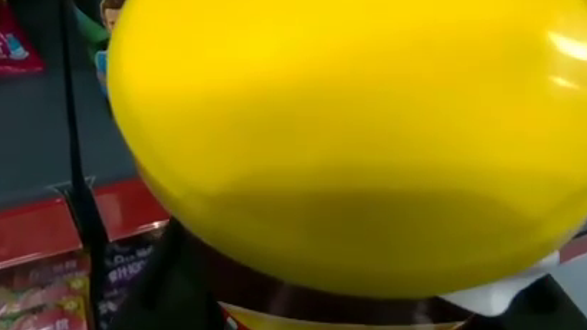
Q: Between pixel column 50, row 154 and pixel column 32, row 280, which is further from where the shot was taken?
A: Pixel column 32, row 280 is more distant.
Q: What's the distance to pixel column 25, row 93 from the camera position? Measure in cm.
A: Roughly 40.1cm.
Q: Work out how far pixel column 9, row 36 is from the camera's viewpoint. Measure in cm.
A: Roughly 40.5cm from the viewpoint.
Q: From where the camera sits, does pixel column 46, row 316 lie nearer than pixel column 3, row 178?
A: no
